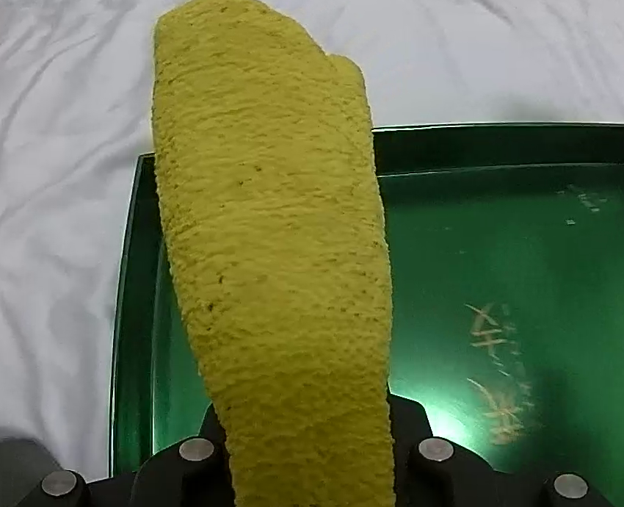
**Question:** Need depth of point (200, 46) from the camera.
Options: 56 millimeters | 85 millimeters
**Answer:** 85 millimeters

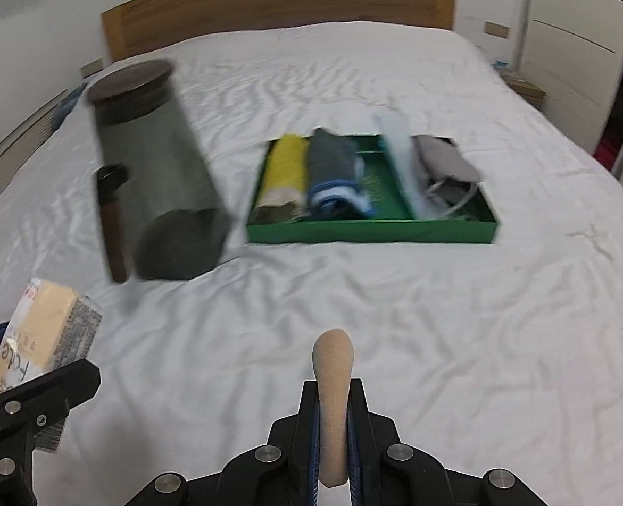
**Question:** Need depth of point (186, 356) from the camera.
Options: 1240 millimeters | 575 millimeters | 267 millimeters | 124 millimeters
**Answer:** 267 millimeters

